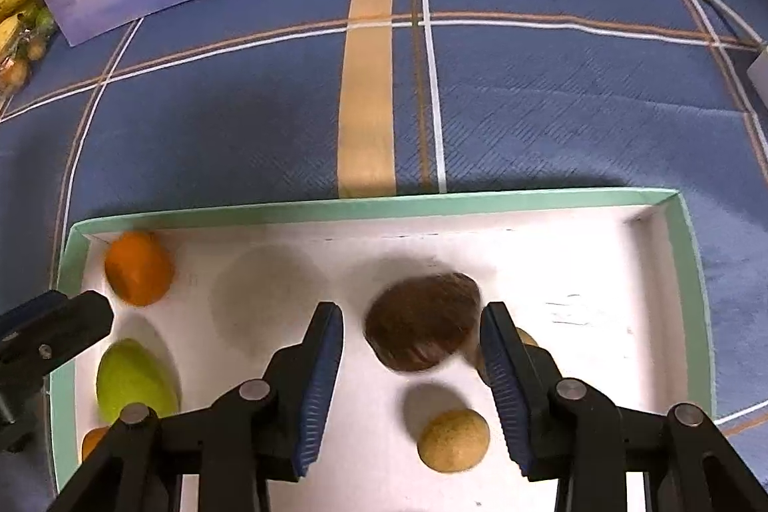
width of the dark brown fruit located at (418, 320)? 3.1 cm.
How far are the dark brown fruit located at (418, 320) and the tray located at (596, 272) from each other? 8.3 cm.
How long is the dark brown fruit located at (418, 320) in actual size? 4.4 cm.
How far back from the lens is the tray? 16.1 cm.
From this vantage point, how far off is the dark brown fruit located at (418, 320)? 13.4 cm.
